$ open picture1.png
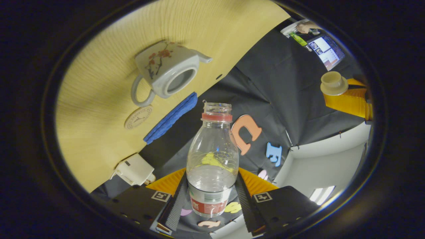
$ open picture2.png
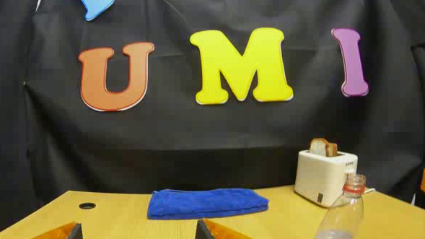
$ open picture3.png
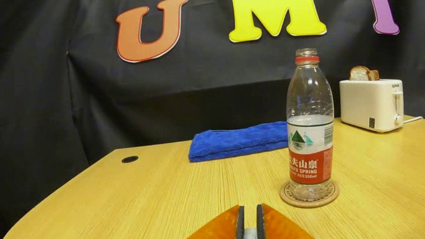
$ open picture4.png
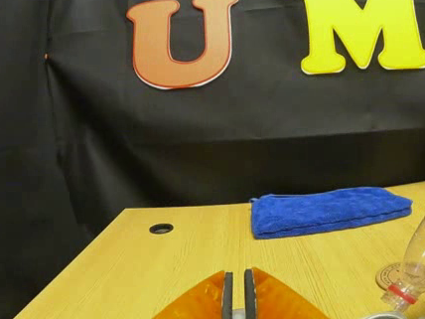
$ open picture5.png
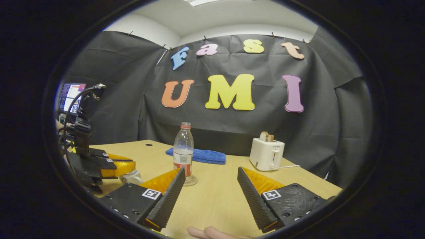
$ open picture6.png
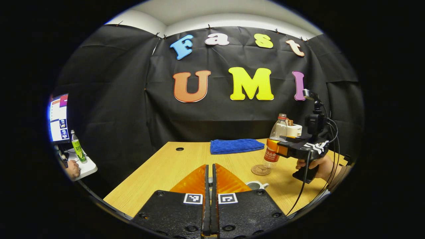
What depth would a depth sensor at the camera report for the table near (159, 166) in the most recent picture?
about 40.5 cm

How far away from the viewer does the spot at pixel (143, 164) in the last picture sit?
about 38.9 cm

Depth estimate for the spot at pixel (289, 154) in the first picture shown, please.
about 116.7 cm

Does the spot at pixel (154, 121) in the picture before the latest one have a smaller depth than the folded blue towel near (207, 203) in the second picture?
no

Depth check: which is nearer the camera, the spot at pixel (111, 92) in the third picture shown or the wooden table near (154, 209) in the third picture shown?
the wooden table near (154, 209) in the third picture shown

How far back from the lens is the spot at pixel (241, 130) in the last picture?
about 74.8 cm

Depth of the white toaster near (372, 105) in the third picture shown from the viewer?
about 39.4 cm

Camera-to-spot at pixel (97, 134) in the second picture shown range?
about 72.5 cm

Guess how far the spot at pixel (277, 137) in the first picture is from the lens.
about 101.3 cm

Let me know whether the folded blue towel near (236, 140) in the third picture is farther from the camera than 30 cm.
yes

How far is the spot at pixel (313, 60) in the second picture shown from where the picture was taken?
about 77.3 cm

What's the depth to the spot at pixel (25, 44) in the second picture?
about 70.0 cm

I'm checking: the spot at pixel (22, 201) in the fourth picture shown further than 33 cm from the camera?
yes

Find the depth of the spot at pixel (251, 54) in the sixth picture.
about 69.6 cm

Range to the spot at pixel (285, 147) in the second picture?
about 76.1 cm

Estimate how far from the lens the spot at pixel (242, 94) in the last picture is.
about 72.8 cm

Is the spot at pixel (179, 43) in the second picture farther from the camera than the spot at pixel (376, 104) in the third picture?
yes

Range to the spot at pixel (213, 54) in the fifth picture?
about 81.6 cm

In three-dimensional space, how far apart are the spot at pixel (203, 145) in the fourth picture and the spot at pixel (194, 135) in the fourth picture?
about 3.7 cm

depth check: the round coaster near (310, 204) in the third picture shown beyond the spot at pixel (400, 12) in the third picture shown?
no

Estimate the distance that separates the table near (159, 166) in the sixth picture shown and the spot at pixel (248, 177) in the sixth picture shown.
about 39.1 cm

